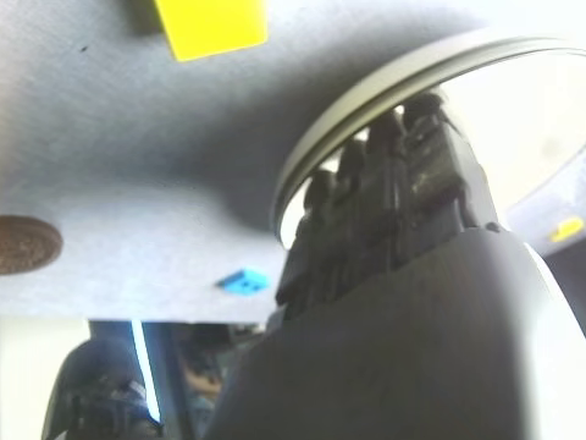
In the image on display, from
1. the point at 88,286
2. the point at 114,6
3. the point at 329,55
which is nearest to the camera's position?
the point at 114,6

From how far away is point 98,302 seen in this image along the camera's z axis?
27.8 cm

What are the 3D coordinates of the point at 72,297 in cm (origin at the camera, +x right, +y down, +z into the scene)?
(-13.9, 4.9, 25.8)

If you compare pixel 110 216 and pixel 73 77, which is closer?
pixel 73 77

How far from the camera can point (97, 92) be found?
141 millimetres

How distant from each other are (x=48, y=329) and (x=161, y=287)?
1.126 ft

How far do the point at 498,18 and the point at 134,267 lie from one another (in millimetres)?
239

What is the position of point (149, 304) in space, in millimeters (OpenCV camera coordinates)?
(-112, 67, 317)

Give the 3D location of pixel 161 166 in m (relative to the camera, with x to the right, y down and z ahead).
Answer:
(-0.059, -0.024, 0.187)

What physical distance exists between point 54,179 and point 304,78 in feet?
0.362

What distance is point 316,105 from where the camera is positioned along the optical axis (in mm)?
190

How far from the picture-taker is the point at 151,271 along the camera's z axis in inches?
10.67

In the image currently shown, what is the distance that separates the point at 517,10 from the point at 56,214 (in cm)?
22.7

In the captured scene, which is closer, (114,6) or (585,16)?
(114,6)

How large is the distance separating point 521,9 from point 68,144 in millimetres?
201

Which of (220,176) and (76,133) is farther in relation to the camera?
(220,176)

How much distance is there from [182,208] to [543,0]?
0.662ft

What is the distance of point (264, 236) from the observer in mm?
287

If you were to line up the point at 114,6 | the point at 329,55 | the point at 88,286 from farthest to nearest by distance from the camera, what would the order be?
the point at 88,286
the point at 329,55
the point at 114,6

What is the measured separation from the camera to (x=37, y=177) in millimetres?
163

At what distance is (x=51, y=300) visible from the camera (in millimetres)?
250

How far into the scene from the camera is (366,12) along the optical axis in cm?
15.6

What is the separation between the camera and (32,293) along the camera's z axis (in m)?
0.235
